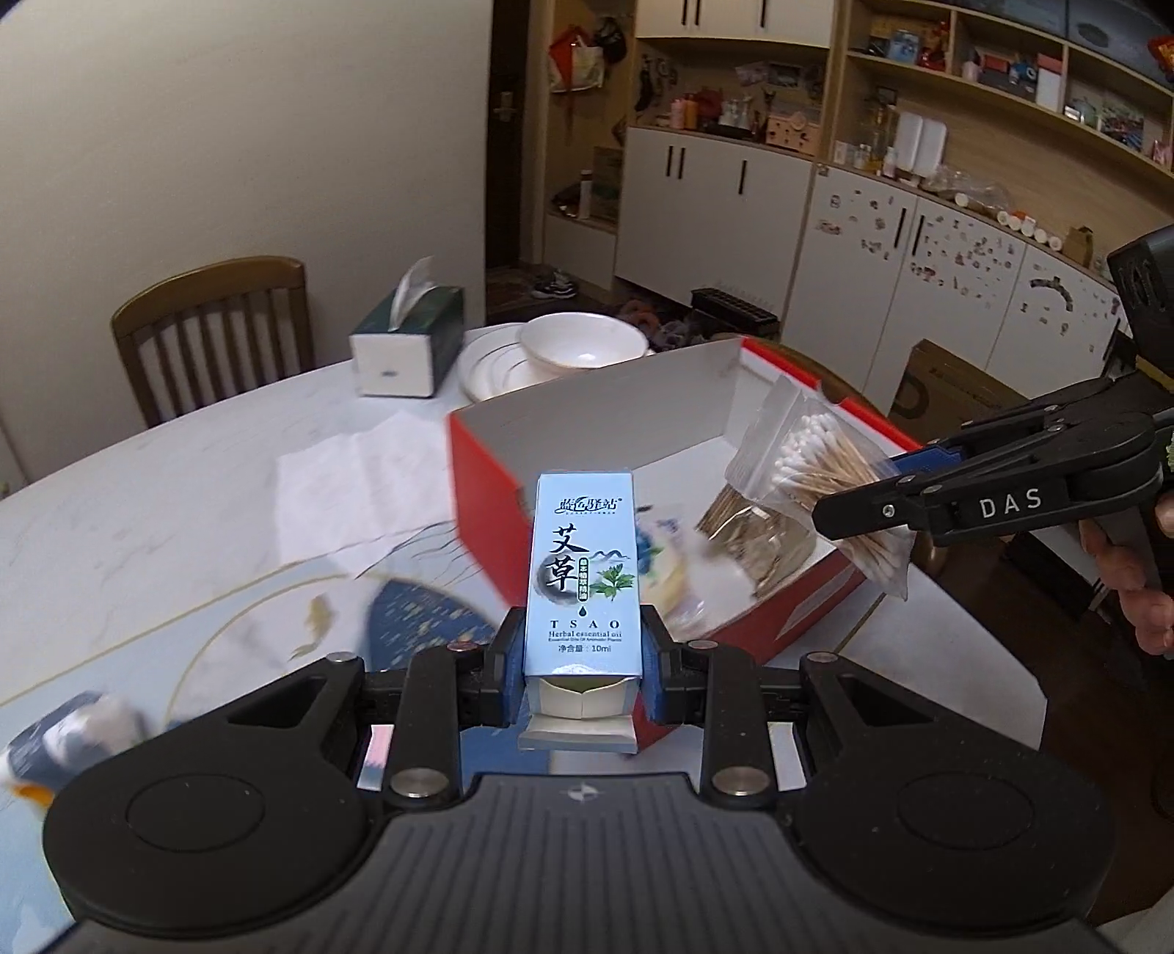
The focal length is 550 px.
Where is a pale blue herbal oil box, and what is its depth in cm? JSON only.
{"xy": [585, 594], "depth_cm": 14.1}
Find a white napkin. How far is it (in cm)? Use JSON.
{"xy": [352, 494], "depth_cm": 42.3}
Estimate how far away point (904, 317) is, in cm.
157.9
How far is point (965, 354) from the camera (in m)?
1.442
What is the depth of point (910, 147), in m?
1.475
